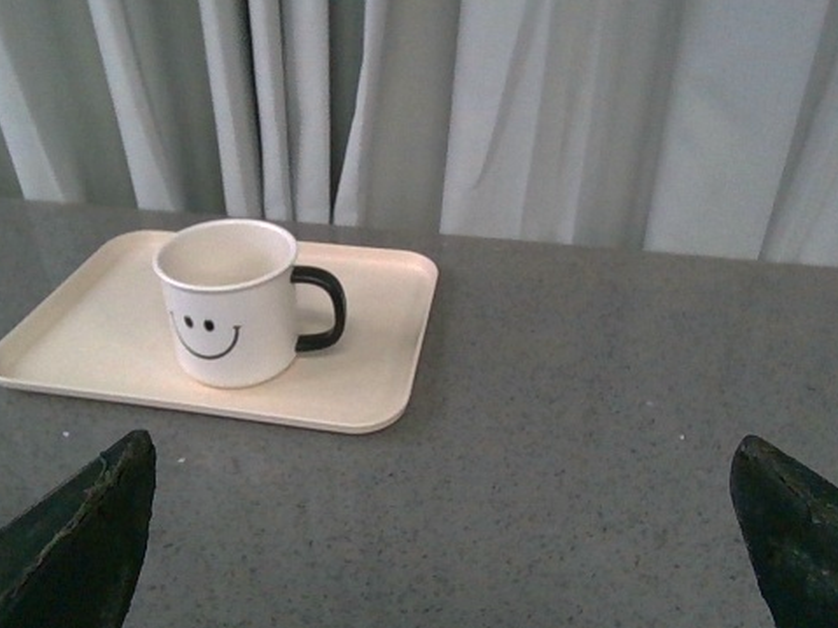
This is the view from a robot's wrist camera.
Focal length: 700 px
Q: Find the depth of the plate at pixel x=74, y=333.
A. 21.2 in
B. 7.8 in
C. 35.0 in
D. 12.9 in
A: A. 21.2 in
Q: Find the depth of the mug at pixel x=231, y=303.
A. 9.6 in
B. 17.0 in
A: B. 17.0 in
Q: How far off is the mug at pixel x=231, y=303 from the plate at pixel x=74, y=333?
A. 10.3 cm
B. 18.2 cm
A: B. 18.2 cm
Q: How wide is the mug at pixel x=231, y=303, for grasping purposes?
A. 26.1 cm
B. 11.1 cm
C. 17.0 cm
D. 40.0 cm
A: B. 11.1 cm
